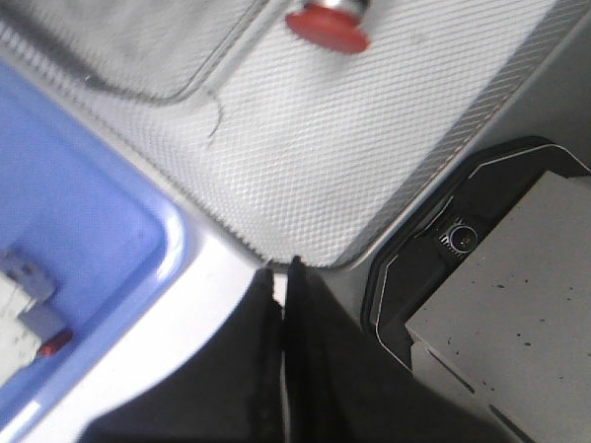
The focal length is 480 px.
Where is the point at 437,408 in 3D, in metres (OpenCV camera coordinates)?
(0.019, 0.025, 0.066)

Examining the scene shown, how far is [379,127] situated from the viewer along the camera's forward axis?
30.8 cm

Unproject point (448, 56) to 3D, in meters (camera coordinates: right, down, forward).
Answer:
(0.096, -0.103, 0.301)

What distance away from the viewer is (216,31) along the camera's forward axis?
0.996 ft

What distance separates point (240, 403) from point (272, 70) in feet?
0.88

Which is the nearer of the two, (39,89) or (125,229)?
(39,89)

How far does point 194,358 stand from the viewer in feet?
0.26

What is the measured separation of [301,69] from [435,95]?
0.09m

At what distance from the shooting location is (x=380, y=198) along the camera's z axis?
0.32 m

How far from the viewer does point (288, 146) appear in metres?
0.31

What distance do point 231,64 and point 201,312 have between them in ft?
0.54

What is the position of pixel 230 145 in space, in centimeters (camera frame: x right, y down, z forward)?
(-4.3, -5.0, 31.3)

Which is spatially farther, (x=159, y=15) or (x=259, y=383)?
(x=159, y=15)

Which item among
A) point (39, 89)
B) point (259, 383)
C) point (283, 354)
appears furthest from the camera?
point (39, 89)

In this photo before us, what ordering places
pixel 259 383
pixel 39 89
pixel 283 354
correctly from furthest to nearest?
pixel 39 89 > pixel 283 354 > pixel 259 383

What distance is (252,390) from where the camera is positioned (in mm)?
70

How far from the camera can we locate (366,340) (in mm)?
86

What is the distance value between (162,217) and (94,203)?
56mm

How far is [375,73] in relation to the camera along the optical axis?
304mm

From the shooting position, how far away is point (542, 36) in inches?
11.83

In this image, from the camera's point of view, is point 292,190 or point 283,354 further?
point 292,190

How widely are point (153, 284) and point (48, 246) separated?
0.272ft

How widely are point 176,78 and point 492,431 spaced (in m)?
0.29
